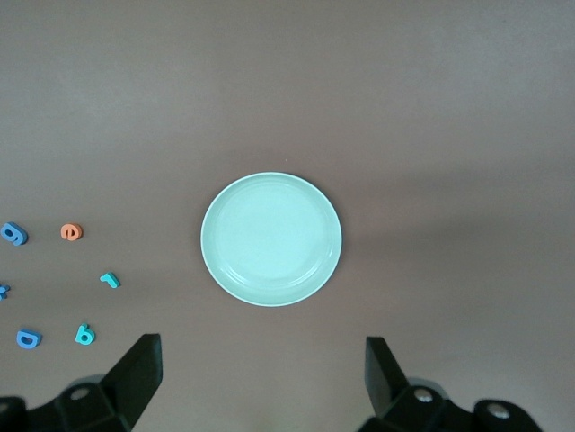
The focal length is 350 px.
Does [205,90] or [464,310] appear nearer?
[205,90]

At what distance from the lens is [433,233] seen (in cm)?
51.3

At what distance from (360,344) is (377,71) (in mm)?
411

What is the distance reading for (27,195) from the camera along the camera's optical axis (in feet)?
1.624

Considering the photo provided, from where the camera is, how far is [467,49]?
45.0 centimetres

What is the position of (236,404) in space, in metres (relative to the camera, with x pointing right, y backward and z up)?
(-0.091, -0.593, -0.321)

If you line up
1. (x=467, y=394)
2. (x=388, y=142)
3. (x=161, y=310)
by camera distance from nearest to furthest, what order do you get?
1. (x=388, y=142)
2. (x=161, y=310)
3. (x=467, y=394)

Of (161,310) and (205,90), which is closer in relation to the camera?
(205,90)

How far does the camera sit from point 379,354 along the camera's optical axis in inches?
5.09

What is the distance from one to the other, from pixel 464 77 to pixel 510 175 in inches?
6.08

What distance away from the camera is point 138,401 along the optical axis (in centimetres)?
12.7

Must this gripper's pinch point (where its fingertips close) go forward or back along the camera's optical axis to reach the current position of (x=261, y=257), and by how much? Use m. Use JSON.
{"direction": "forward", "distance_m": 0.354}

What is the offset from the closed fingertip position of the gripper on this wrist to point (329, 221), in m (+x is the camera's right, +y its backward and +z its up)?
(0.067, -0.330, 0.053)

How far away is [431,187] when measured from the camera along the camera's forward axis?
0.496 metres

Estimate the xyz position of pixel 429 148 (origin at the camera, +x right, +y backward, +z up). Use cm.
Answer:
(19.4, -48.2, 9.6)

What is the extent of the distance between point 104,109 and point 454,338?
0.626m

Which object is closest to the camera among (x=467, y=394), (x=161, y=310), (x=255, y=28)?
(x=255, y=28)

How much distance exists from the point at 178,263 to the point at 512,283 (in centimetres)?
51.5

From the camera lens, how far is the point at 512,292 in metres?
0.538

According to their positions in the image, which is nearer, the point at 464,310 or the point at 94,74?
the point at 94,74

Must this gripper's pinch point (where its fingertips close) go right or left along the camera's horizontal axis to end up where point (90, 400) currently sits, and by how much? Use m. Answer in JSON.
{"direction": "left", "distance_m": 0.049}

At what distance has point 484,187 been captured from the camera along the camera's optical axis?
0.496m

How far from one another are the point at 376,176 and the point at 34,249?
51.7 centimetres

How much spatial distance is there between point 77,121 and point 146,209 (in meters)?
0.147

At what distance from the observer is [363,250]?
1.703 feet

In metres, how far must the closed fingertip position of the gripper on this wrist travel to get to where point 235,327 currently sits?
0.412

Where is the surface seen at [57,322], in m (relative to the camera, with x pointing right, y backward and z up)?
(-0.370, -0.548, -0.167)
